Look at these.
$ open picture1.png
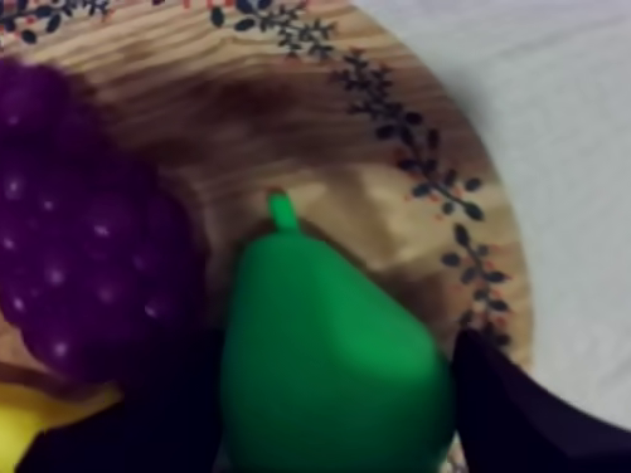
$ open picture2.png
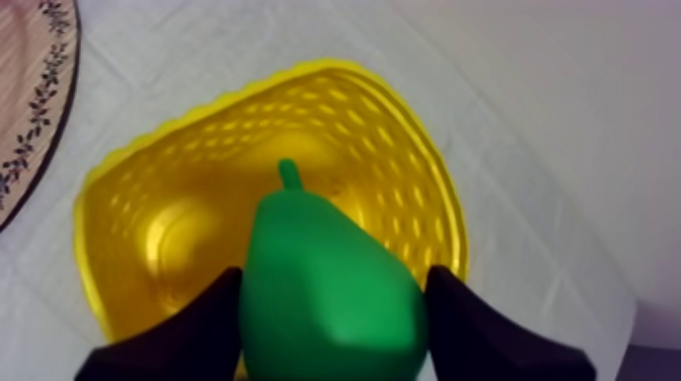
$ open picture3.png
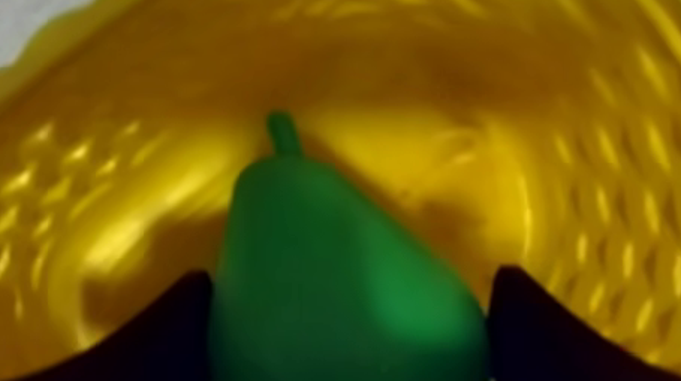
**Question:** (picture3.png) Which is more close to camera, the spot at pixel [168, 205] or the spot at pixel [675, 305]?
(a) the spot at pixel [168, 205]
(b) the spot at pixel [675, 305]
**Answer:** (b) the spot at pixel [675, 305]

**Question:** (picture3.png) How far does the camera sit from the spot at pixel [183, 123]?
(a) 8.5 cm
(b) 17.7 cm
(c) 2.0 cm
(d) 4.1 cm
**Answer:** (b) 17.7 cm

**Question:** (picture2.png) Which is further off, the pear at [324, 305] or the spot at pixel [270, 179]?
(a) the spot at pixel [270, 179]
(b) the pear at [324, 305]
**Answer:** (a) the spot at pixel [270, 179]

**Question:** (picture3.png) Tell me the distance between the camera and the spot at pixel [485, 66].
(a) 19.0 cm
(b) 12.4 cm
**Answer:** (a) 19.0 cm

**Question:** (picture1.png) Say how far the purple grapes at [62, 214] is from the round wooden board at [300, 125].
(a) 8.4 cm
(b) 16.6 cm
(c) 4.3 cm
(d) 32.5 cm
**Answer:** (a) 8.4 cm

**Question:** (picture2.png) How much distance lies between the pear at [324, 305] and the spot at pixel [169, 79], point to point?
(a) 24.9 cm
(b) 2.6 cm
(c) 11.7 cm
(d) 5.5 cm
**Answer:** (a) 24.9 cm

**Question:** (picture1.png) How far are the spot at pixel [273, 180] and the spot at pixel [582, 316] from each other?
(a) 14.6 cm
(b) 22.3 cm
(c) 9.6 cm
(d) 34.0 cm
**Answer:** (a) 14.6 cm

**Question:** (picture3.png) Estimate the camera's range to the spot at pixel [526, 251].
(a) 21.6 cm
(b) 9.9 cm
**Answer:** (a) 21.6 cm

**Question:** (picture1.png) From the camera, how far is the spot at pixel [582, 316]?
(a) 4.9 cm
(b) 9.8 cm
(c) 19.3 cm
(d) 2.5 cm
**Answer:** (c) 19.3 cm

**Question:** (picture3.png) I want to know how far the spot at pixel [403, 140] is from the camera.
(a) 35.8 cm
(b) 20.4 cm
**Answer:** (b) 20.4 cm

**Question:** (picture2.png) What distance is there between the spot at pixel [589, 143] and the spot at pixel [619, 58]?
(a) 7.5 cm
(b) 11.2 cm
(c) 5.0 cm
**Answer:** (b) 11.2 cm

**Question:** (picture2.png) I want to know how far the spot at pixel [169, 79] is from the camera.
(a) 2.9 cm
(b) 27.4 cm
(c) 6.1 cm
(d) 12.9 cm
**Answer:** (b) 27.4 cm

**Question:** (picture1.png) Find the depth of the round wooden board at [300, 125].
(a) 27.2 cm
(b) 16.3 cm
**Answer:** (b) 16.3 cm

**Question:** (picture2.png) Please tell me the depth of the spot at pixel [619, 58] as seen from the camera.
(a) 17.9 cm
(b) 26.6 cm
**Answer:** (b) 26.6 cm

